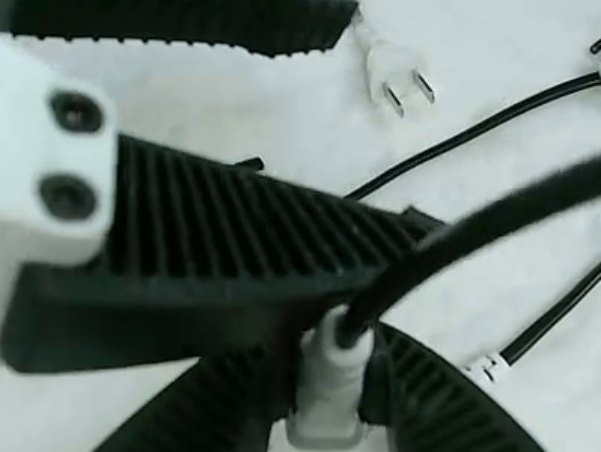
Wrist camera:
For point <550, 287> versus point <73, 6>, closer to the camera is point <73, 6>.
The depth of point <345, 271> is 0.088 m.
Comparing how far point <243, 265> and point <416, 419> are from the camera, the nearer is point <243, 265>.
The distance from the camera to point <21, 359> is 0.072 m.
In this image, the depth of point <76, 430> is roughly 0.213 m.
Point <21, 359> and point <243, 265> sit about 0.025 m from each other.
